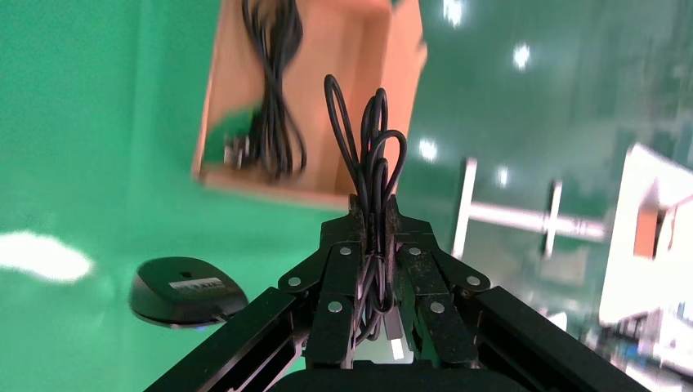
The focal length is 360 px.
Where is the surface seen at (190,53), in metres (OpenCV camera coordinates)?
(-0.156, -0.145, 0.350)

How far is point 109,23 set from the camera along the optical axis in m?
0.31

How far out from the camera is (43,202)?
0.950 ft

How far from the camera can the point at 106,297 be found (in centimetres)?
32.2

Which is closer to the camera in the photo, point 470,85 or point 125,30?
point 125,30

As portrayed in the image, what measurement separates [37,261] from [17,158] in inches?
3.36

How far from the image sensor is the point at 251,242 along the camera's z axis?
395 millimetres

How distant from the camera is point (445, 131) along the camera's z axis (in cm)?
59.4

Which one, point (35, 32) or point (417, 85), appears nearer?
point (35, 32)

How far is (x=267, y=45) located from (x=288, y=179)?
0.488 feet

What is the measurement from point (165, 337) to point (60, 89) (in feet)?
0.80

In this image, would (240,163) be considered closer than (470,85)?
Yes

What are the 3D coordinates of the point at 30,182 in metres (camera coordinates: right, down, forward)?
(-0.256, -0.014, 0.284)

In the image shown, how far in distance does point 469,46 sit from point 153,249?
22.10 inches

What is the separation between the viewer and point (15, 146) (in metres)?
0.28

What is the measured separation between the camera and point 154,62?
0.33m

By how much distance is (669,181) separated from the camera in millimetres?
1245

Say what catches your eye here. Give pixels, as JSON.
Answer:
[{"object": "black mouse", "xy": [184, 291]}, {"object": "coiled black power cord", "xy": [273, 91]}, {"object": "brown cardboard box", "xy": [393, 107]}]
